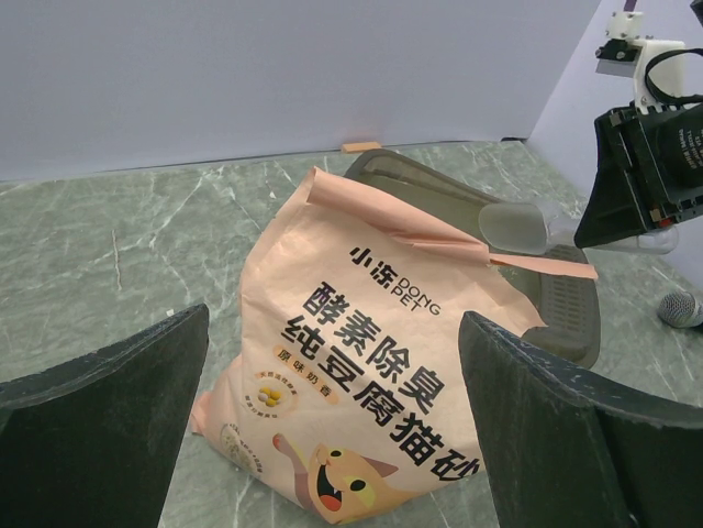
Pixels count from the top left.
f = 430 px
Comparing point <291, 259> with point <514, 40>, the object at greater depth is point <514, 40>.
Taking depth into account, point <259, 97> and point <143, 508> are 657 millimeters apart.
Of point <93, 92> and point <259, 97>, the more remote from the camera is point <259, 97>.
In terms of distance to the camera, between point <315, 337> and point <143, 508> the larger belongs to point <315, 337>.
